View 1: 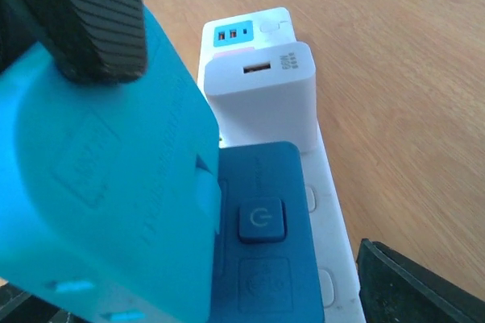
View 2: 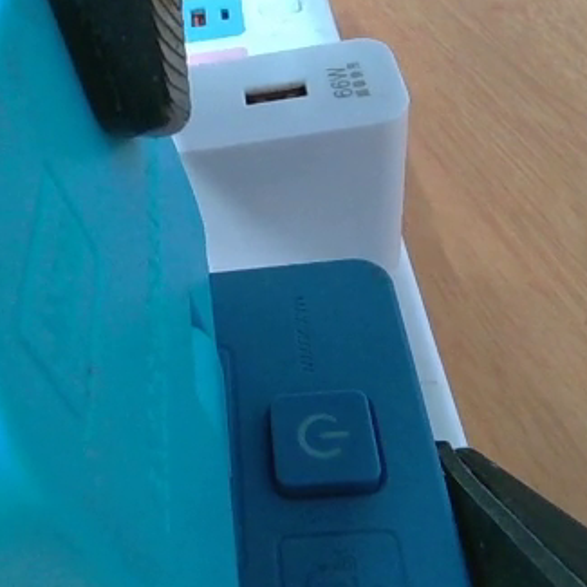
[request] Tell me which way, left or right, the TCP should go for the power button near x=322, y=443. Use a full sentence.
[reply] In this image, the power button near x=322, y=443 sits on the gripper's right.
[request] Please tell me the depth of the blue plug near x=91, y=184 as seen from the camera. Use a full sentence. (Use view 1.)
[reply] The blue plug near x=91, y=184 sits 1.7 in from the camera.
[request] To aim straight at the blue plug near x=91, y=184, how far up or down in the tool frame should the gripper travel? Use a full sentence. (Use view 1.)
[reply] In the tool frame, the up-or-down offset from the tool line to the blue plug near x=91, y=184 is 1.9 in up.
